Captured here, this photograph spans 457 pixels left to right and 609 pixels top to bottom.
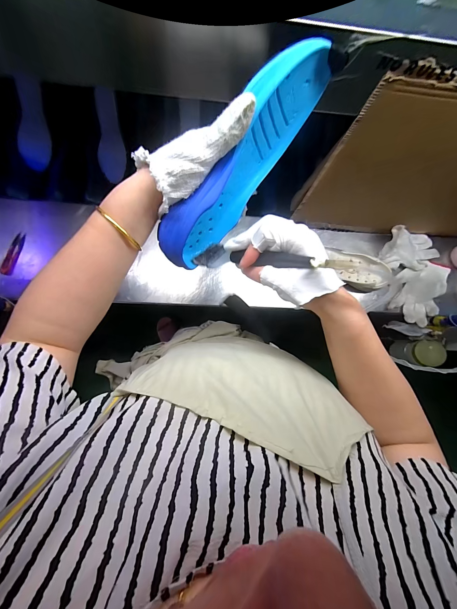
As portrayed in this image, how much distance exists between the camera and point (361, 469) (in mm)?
199

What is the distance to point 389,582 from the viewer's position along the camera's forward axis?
146mm

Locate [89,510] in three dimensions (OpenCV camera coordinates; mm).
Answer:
(-82, 121, 149)

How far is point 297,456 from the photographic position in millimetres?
194

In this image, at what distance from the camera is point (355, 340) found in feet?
0.868

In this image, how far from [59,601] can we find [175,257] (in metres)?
0.254

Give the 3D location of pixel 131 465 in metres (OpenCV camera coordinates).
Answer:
(-0.066, 0.110, 0.173)

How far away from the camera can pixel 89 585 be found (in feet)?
0.402

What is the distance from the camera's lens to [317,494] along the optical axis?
0.588ft

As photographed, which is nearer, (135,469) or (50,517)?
(50,517)

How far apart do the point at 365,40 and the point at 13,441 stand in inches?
18.08

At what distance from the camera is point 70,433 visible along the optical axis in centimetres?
18.8

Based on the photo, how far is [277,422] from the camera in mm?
216

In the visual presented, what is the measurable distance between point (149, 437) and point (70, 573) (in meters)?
0.075

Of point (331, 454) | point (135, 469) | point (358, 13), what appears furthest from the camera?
point (358, 13)

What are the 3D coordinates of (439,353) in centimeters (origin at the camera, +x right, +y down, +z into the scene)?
(57.3, 13.4, 69.0)

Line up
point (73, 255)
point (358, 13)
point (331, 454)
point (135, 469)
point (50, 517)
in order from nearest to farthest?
1. point (50, 517)
2. point (135, 469)
3. point (331, 454)
4. point (73, 255)
5. point (358, 13)

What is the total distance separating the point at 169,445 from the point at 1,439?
0.357 feet

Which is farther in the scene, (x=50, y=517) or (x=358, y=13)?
(x=358, y=13)

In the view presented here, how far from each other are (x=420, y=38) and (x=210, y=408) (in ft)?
1.325

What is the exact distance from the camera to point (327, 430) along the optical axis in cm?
21.6

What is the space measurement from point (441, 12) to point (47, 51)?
733 mm
